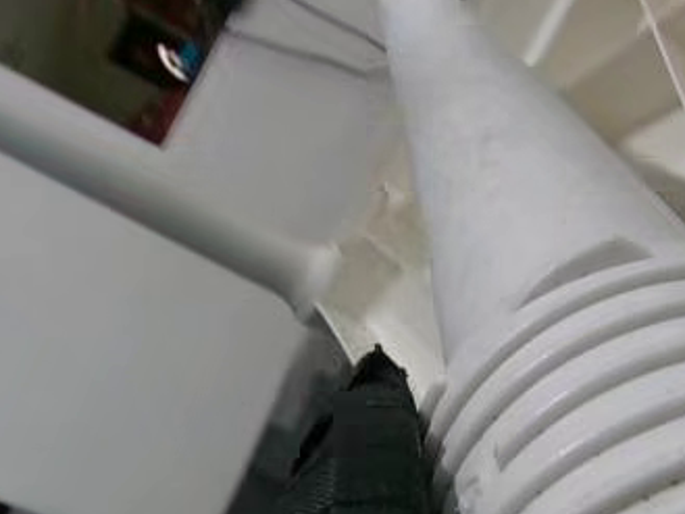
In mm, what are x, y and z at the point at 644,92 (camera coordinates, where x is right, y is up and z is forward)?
(107, 58, 301)

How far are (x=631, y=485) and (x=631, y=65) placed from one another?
0.266 m

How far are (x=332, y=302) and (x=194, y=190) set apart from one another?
105 mm

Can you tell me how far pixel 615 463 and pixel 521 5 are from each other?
447 millimetres

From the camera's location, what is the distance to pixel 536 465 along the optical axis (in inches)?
2.55

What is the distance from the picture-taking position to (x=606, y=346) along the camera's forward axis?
2.82 inches

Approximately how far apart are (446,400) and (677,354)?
0.074 ft

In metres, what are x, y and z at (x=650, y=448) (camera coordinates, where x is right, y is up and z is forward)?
(0.023, -0.015, 0.063)

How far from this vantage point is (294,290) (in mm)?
517

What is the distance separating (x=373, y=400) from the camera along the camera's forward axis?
7.8cm

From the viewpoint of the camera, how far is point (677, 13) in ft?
0.907

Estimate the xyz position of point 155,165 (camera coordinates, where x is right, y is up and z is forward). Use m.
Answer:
(-0.110, 0.053, 0.500)

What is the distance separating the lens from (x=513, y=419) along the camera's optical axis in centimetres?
7.1

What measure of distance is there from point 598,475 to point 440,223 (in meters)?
0.076

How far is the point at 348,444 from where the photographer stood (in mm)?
71

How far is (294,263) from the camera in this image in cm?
51.2

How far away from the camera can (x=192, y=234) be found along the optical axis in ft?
1.649
